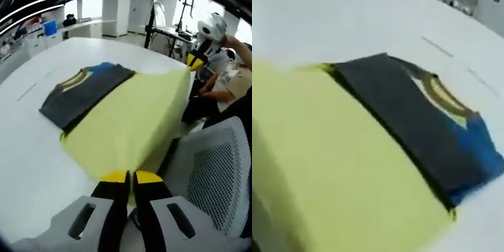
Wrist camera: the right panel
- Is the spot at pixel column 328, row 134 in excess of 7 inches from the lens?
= Yes.
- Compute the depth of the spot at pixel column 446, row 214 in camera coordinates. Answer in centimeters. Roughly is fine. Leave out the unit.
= 25
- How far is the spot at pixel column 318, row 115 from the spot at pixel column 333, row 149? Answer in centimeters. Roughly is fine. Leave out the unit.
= 6
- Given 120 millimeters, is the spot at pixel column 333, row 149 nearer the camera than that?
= No.
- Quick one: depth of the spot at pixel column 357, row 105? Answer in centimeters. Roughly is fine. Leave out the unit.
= 34
